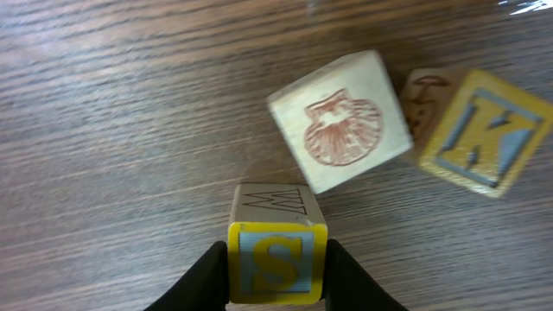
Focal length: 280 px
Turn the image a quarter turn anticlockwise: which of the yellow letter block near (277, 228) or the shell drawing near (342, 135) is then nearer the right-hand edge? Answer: the yellow letter block
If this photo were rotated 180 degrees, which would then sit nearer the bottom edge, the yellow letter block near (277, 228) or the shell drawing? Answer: the shell drawing
